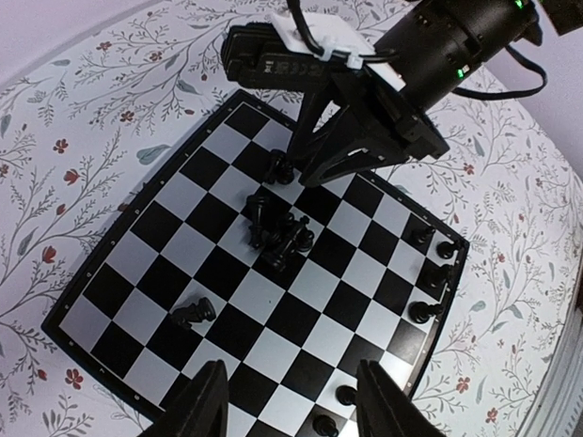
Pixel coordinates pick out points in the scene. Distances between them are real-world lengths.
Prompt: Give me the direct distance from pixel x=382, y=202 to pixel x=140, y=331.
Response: roughly 9.0 inches

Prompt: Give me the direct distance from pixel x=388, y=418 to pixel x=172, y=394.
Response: roughly 7.4 inches

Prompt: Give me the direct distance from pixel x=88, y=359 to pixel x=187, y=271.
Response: roughly 4.1 inches

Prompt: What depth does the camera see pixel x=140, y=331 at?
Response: roughly 8.1 inches

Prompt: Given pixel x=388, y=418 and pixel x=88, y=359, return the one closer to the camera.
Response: pixel x=388, y=418

